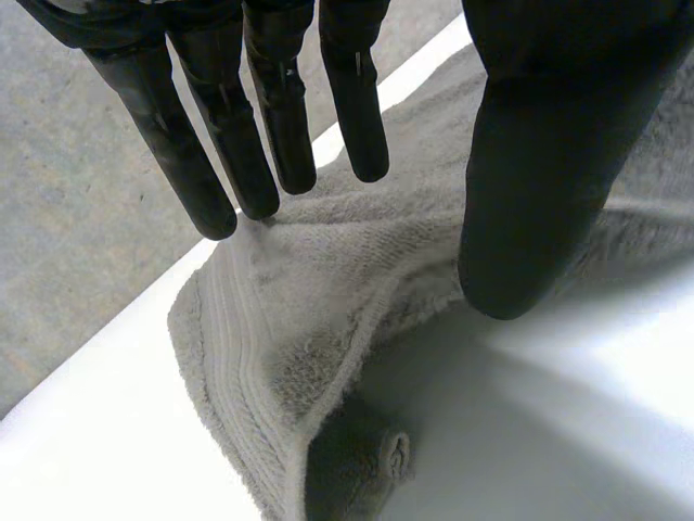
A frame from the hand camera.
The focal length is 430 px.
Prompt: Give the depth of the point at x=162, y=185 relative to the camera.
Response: Approx. 61.0 cm.

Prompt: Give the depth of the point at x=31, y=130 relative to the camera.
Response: Approx. 53.0 cm.

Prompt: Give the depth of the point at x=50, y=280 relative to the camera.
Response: Approx. 56.9 cm.

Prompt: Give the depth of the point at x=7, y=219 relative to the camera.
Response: Approx. 53.6 cm.

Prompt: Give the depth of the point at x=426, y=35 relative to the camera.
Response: Approx. 76.8 cm.

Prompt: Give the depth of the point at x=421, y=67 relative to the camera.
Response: Approx. 67.3 cm.

